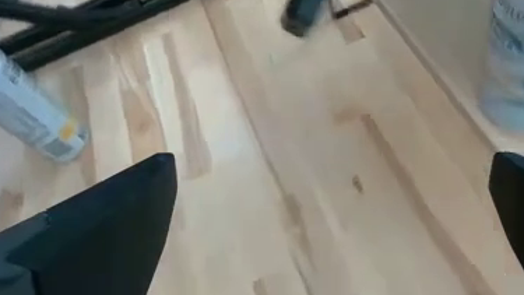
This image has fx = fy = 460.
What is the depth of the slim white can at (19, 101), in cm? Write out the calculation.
True span ≈ 5.4 cm
Edges: (2, 126), (34, 82)
Span in pixels = √((34 − 2)² + (126 − 82)²) = 54 px
Distance from the camera = focal length × true span ÷ span in pixels = 460 × 5.4 ÷ 54 = 46.0 cm
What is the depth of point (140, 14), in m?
0.65
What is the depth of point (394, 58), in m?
0.52
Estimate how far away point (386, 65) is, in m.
0.52
